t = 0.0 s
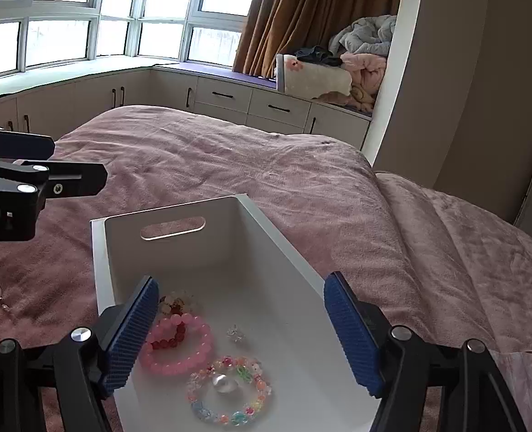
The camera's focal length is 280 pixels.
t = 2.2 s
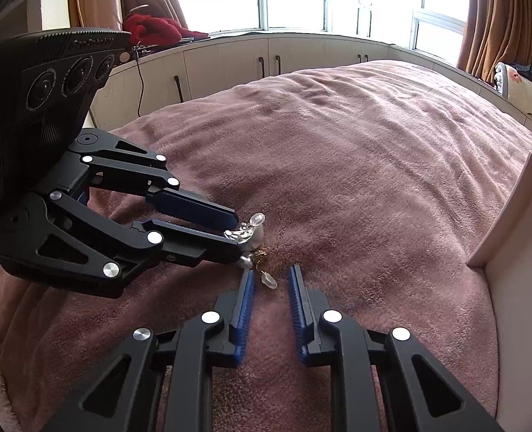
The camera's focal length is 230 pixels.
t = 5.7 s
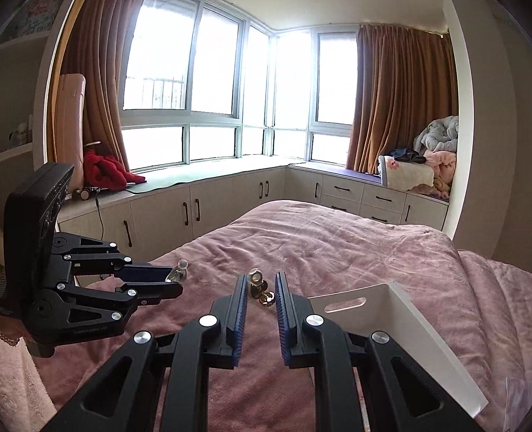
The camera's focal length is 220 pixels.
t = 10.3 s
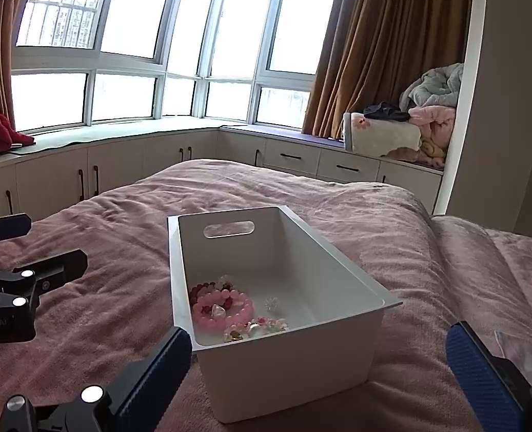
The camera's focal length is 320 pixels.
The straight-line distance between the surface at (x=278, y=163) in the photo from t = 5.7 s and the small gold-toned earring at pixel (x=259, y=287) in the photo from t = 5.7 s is 1.854 m.
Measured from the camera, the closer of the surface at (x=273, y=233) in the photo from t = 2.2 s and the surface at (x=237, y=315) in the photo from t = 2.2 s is the surface at (x=237, y=315) in the photo from t = 2.2 s.
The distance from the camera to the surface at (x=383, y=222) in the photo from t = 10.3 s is 0.592 m.
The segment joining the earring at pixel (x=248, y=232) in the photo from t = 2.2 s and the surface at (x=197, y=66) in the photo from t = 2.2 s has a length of 0.764 m.
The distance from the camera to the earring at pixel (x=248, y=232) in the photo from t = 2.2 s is 0.136 m.
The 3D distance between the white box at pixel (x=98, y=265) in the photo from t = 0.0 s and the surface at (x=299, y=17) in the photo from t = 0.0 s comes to 2.036 m.
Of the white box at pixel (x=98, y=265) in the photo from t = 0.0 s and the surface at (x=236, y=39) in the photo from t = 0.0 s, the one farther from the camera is the surface at (x=236, y=39) in the photo from t = 0.0 s.
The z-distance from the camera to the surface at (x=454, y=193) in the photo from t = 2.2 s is 0.146 m.
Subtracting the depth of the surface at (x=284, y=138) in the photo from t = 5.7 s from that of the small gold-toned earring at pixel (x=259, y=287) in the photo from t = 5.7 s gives -2.435 m.
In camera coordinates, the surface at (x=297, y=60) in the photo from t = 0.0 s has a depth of 1.437 m.
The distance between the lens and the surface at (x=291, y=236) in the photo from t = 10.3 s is 0.441 m.
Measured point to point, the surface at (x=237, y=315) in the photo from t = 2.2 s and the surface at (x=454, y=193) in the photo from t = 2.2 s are 0.197 m apart.
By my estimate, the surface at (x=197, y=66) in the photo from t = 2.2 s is 0.637 m from the camera.
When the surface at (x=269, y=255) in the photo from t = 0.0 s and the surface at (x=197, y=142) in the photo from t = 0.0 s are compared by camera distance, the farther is the surface at (x=197, y=142) in the photo from t = 0.0 s.
